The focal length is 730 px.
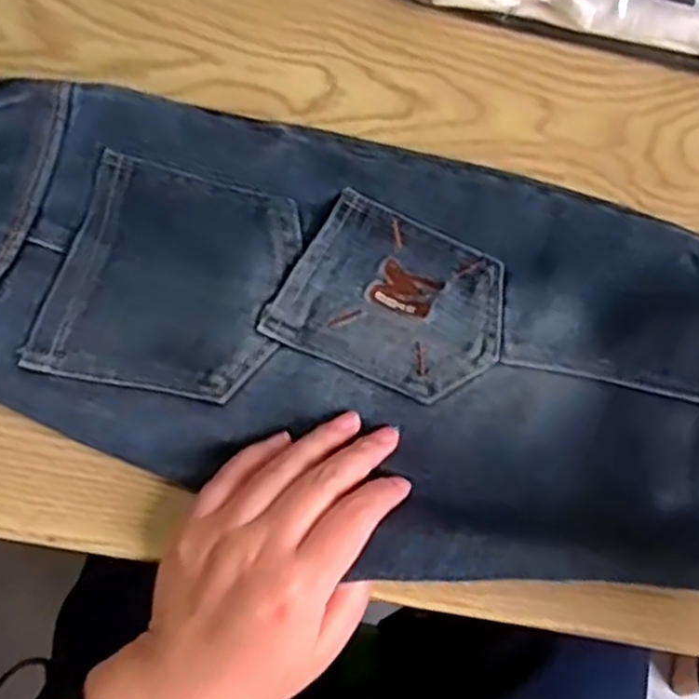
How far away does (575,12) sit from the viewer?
416mm

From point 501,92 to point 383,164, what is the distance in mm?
93

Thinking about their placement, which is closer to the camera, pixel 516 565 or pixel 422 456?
pixel 516 565

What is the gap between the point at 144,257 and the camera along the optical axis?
0.37m

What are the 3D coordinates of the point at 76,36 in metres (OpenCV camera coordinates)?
(-0.148, -0.174, 0.443)

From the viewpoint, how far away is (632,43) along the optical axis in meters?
0.42

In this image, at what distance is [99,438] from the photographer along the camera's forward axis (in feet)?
1.12

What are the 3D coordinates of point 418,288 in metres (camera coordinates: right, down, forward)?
(0.037, -0.031, 0.372)

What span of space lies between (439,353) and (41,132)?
0.22 m

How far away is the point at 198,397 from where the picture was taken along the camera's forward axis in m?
0.35

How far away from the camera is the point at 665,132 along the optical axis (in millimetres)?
420

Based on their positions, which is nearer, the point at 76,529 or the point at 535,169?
the point at 76,529

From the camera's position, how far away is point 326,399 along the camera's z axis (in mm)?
358

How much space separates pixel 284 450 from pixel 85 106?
202mm

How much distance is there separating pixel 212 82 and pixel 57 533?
0.26m

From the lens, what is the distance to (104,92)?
0.40 meters

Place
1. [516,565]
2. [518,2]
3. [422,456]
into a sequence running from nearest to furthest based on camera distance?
[516,565] → [422,456] → [518,2]

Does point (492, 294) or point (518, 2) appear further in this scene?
point (518, 2)

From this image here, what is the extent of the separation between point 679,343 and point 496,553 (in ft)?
0.48

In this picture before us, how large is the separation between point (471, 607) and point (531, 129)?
268mm

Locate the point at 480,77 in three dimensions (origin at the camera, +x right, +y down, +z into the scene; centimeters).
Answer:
(8.0, -16.0, 43.3)

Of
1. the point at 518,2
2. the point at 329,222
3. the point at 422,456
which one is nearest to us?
the point at 422,456

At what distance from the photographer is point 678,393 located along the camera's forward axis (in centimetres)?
35.1
